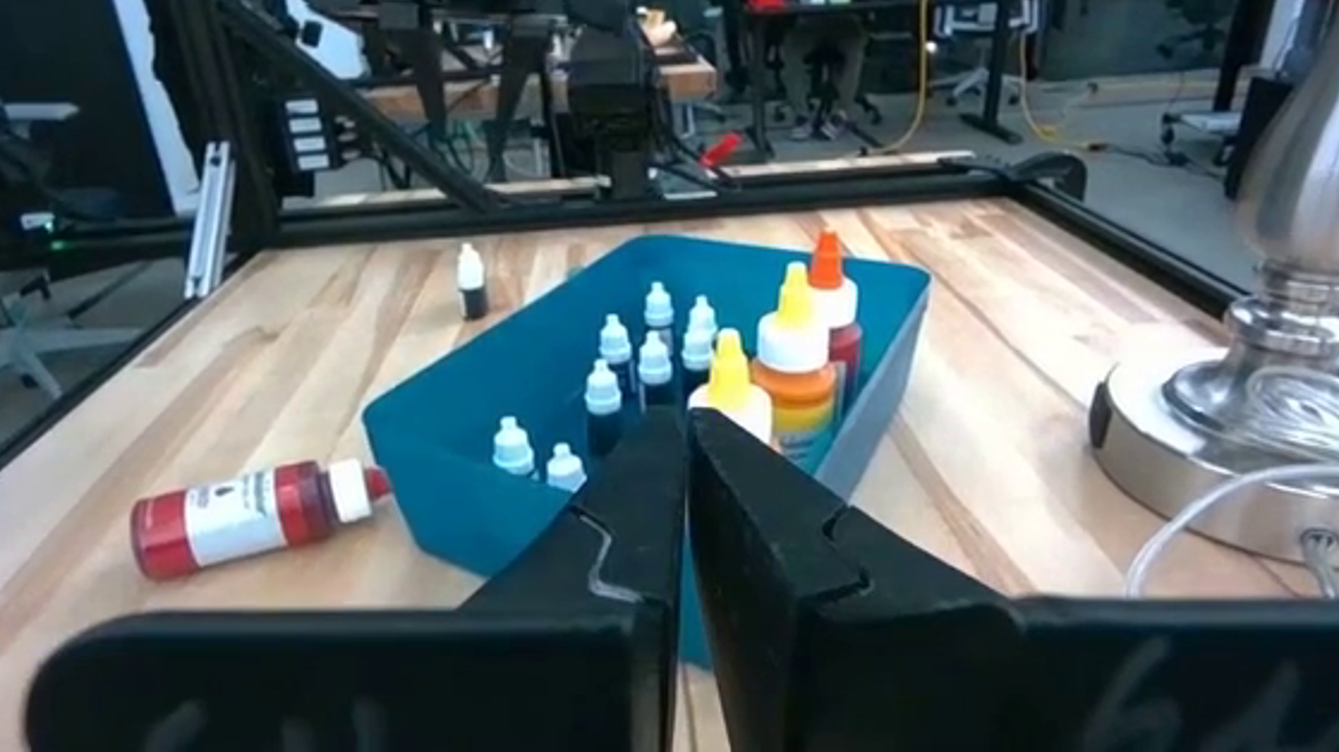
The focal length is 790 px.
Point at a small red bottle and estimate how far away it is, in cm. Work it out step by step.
Location: (219, 523)
Opposite edges: (250, 472), (269, 549)
Size in pixels = sqrt((269 - 250)^2 + (549 - 472)^2) = 79 px
True size: about 3.5 cm
Distance from the camera = focal length * true size / size in pixels = 790 * 3.5 / 79 = 35.0 cm
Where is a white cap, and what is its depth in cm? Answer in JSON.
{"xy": [511, 441], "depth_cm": 34.4}
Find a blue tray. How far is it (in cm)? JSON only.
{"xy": [477, 511], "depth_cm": 30.3}
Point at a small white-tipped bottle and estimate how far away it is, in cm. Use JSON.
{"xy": [564, 453], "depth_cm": 32.5}
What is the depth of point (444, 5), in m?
0.45
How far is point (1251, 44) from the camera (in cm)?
344.7
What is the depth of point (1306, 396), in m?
0.31
